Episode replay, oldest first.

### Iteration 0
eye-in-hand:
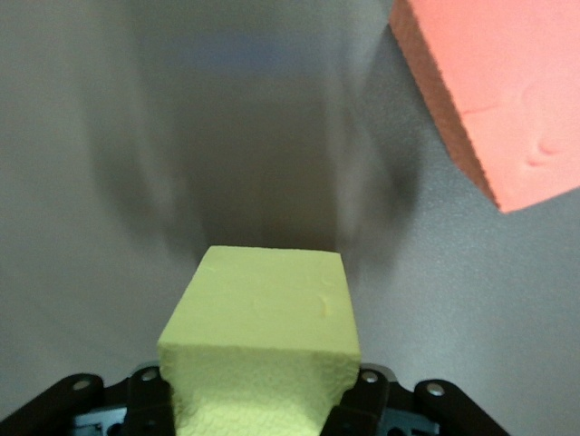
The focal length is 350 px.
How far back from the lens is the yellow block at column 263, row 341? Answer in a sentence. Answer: The camera is 10.1 cm from the yellow block at column 263, row 341.

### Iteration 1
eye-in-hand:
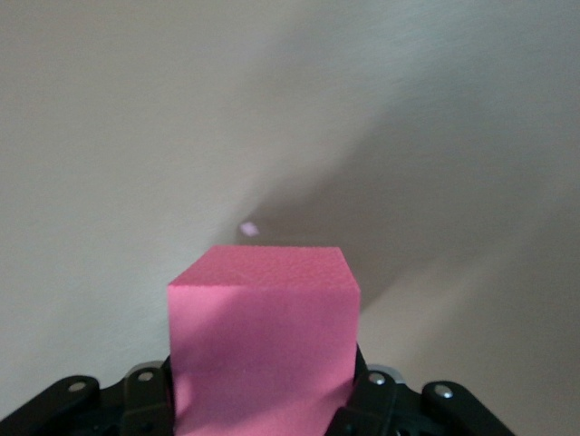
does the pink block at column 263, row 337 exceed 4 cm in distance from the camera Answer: yes
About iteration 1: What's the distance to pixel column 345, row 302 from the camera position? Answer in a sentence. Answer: I'd say 10.8 cm.

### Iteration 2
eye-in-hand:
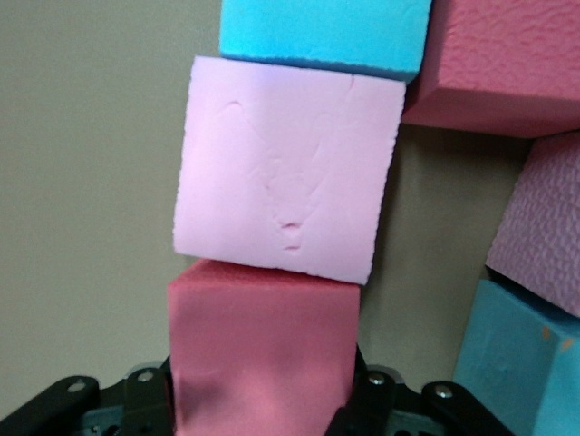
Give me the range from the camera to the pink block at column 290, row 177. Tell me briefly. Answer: Roughly 10.5 cm from the viewpoint.

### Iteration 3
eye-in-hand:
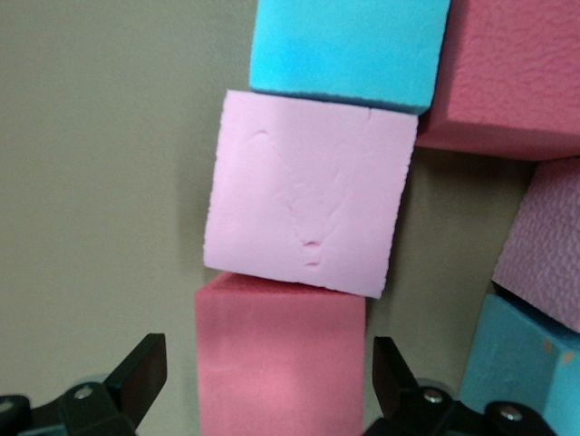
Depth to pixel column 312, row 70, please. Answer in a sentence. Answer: The depth is 11.0 cm.
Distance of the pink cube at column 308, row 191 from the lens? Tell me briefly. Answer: About 11.6 cm.
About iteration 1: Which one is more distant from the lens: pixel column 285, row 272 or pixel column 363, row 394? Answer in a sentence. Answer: Pixel column 285, row 272 is farther.
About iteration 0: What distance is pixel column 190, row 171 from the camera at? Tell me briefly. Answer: Around 16.3 cm.
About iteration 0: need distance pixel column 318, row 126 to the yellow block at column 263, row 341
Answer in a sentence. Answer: I'd say 8.7 cm.
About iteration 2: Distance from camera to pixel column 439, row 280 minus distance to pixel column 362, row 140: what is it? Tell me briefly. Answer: 6.0 cm farther.
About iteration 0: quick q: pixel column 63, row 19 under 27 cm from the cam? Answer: yes
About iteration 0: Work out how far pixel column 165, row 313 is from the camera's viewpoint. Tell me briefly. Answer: Approximately 20.0 cm.
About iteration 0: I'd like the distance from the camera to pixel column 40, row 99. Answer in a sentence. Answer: Pixel column 40, row 99 sits about 16.6 cm away.
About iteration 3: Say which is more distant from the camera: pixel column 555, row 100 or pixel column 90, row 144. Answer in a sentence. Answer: Pixel column 90, row 144 lies farther out.
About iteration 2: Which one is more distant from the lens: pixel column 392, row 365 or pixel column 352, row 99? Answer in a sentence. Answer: Pixel column 392, row 365 is further.
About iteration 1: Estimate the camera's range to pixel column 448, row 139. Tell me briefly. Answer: Approximately 18.6 cm.
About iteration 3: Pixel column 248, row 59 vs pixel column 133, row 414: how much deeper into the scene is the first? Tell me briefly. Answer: Looks like 5.0 cm.
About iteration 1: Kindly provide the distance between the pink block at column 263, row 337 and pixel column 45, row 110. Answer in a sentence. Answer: It comes to 17.8 cm.
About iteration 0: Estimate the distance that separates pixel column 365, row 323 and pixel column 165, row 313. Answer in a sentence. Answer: The distance is about 11.2 cm.
